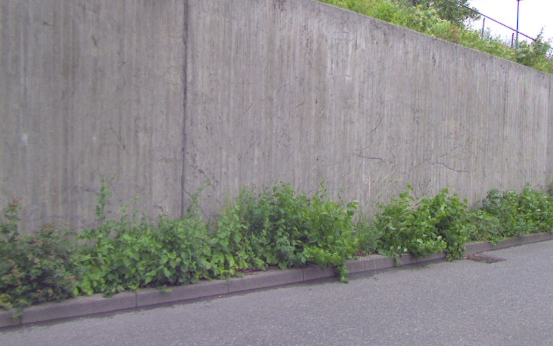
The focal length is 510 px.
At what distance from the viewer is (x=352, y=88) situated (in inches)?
326

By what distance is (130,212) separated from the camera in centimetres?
561

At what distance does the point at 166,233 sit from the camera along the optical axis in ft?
17.7

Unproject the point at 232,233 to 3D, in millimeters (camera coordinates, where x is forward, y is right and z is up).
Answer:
(5728, -502, -646)

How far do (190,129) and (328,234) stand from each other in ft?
7.17

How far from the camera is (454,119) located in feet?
33.3

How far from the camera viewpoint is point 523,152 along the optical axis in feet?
39.7

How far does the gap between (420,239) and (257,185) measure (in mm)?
2450

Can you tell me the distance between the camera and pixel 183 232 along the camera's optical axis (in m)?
5.23

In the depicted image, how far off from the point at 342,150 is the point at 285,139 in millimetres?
1193

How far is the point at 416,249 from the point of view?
6988mm

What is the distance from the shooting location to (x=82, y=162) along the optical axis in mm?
5821

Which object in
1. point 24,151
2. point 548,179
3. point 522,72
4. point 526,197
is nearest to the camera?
point 24,151

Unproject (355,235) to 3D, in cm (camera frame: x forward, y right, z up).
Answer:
(657, 100, -75)

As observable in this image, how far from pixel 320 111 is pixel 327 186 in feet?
3.79

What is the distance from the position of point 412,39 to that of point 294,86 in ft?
9.68

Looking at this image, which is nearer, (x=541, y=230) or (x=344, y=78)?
(x=344, y=78)

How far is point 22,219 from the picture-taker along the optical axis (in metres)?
5.48

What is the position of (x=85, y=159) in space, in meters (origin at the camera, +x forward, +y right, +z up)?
(5.83, -2.22, 0.15)

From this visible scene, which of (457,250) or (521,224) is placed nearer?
(457,250)

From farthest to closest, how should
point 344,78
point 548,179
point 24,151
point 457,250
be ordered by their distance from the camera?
1. point 548,179
2. point 344,78
3. point 457,250
4. point 24,151

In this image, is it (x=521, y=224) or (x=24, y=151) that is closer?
(x=24, y=151)

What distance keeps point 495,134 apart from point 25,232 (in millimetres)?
9488
